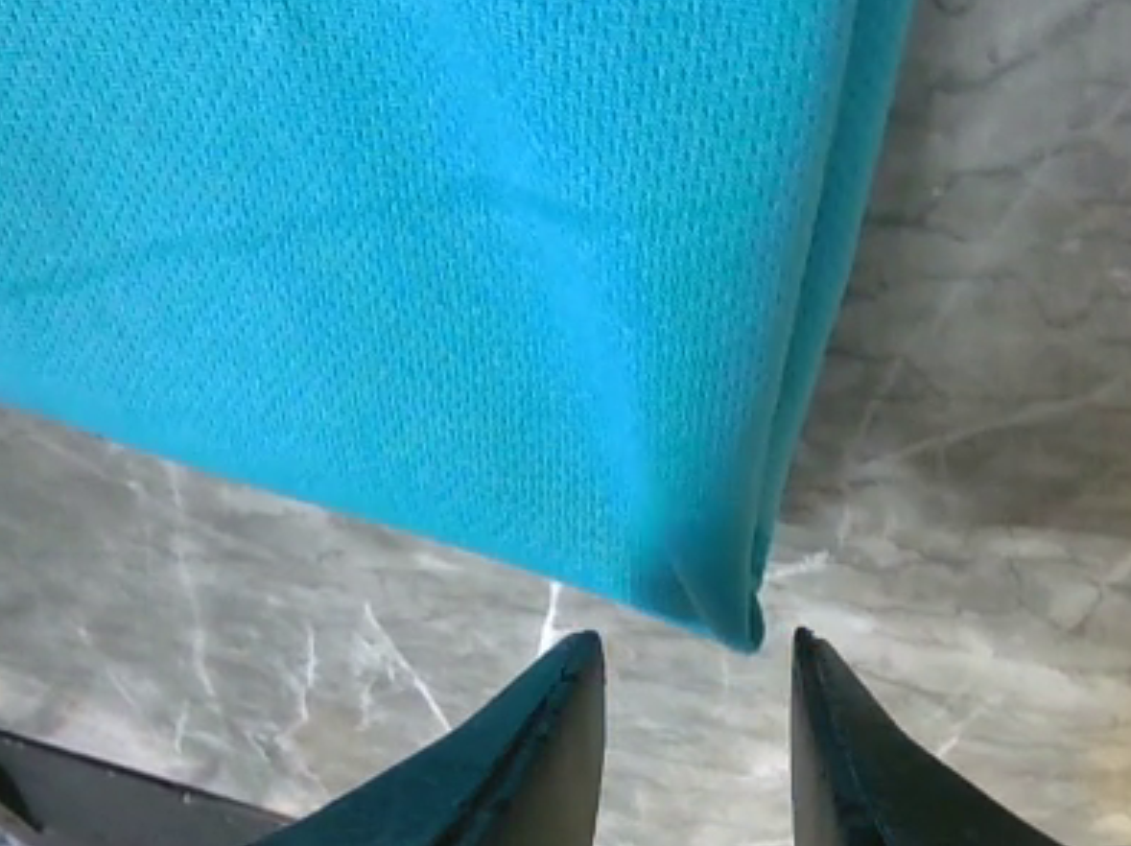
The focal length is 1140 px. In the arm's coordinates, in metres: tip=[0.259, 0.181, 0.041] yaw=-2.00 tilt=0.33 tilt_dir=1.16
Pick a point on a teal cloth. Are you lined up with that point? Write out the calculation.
Teal cloth: pixel (401, 179)
Spot straight below the gripper: (711, 618)
Error right in the picture ≈ -0.038 m
Error up in the picture ≈ 0.055 m
Picture right, in the arm's axes = (cos(yaw), sin(yaw)) = (cos(-2.00), sin(-2.00)) = (-0.416, -0.909)
Picture up, in the arm's axes = (-sin(yaw), cos(yaw)) = (0.909, -0.416)
Move = error right · picture right + error up · picture up = -0.038 · (-0.416, -0.909) + 0.055 · (0.909, -0.416) = (0.066, 0.012) m
Target = tip + move = (0.259, 0.181) + (0.066, 0.012) = (0.325, 0.193) m
Length of the move = √(0.066² + 0.012²) = 0.067 m
Lined up (within 0.02 m)? 0.067 ≥ 0.02, so no
